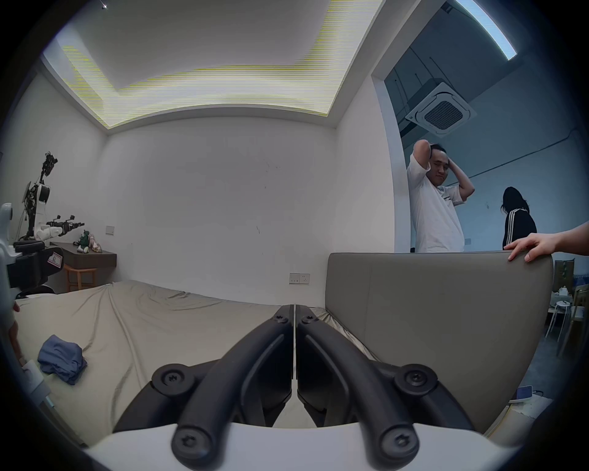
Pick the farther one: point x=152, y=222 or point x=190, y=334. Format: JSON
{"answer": "point x=152, y=222"}
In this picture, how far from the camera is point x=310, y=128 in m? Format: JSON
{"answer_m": 1.68}
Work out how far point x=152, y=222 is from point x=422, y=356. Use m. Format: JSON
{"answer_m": 2.16}
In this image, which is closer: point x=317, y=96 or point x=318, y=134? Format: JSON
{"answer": "point x=317, y=96"}
